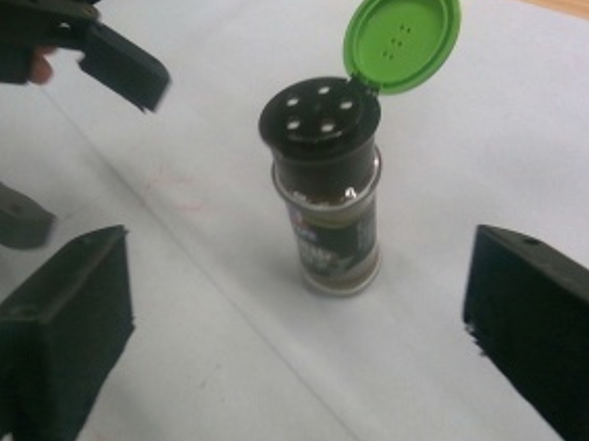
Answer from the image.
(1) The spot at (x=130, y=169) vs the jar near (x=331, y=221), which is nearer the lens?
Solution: The jar near (x=331, y=221).
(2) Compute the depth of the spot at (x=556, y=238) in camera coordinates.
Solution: Approximately 23.1 cm.
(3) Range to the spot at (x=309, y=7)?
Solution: Approximately 38.1 cm.
